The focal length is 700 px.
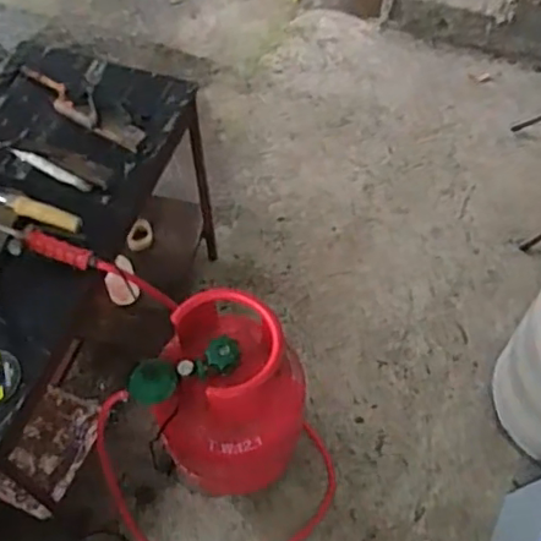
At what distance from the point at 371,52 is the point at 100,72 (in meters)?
1.154

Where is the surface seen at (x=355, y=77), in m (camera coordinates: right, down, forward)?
(0.261, -0.591, 2.280)

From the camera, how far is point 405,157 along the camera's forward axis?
6.946ft

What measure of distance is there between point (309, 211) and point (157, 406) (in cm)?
94.1

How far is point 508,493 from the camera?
151.8cm

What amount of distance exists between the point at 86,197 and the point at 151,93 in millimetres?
257

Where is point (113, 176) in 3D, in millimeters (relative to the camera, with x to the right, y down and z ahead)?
(-291, -171, 1305)

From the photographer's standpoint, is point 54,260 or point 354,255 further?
point 354,255

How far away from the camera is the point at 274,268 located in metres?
1.898

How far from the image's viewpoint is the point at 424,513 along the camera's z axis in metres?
1.537

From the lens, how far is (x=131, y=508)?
155.6 centimetres

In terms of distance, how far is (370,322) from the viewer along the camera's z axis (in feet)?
5.903

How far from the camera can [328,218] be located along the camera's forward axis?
6.520 ft

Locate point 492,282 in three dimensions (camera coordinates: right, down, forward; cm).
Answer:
(57.0, 3.4, 184.2)

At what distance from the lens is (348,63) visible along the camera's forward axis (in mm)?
2320

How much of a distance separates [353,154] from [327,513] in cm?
107.4

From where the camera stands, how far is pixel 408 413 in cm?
166.4

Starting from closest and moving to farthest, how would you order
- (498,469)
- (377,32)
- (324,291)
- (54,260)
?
(54,260) < (498,469) < (324,291) < (377,32)

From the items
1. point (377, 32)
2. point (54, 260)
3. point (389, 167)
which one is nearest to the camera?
point (54, 260)

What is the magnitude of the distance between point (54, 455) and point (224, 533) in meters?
0.421

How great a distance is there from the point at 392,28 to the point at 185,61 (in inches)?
26.51

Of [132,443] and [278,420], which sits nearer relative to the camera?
[278,420]

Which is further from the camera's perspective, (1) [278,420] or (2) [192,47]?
(2) [192,47]
